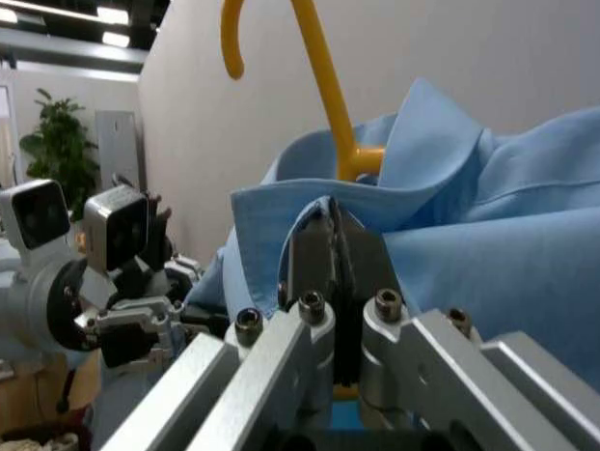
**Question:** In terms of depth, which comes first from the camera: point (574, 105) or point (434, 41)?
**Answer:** point (574, 105)

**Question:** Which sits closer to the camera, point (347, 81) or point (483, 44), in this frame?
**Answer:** point (483, 44)

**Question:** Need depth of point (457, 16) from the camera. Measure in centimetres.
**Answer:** 64.3 cm

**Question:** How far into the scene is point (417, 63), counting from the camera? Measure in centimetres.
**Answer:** 72.8 cm

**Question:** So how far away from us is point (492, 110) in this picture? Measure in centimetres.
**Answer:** 59.8 cm

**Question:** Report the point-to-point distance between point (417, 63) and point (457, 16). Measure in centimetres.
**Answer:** 10.7 cm

